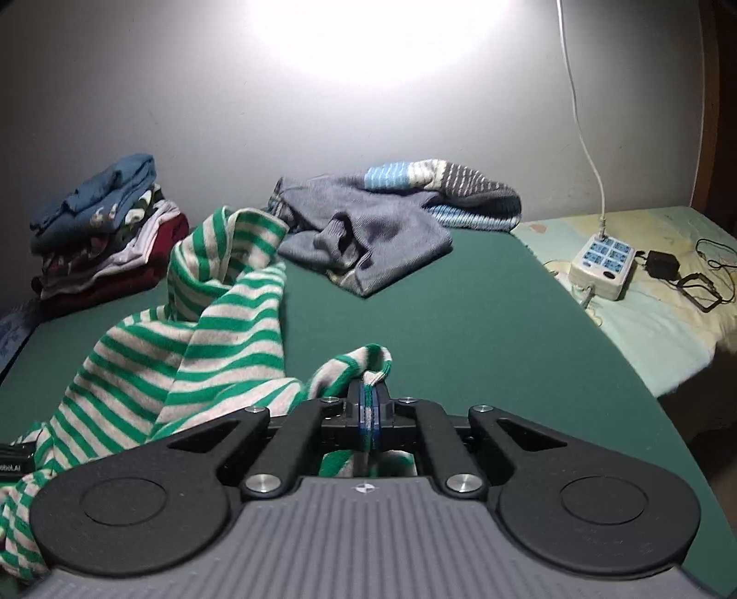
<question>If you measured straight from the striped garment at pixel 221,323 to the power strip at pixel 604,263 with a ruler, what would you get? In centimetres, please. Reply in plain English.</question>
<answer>Approximately 56.1 centimetres.</answer>
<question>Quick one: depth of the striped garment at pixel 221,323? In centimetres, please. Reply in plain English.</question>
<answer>I'd estimate 22.4 centimetres.</answer>
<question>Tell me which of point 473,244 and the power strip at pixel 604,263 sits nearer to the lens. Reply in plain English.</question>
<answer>Looks like point 473,244.</answer>
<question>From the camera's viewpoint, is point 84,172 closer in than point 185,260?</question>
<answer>Nope</answer>
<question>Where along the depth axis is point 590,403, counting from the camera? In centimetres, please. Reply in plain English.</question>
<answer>The camera is 19.7 centimetres from point 590,403.</answer>
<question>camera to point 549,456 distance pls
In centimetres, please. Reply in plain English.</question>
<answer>Somewhere near 6.0 centimetres.</answer>
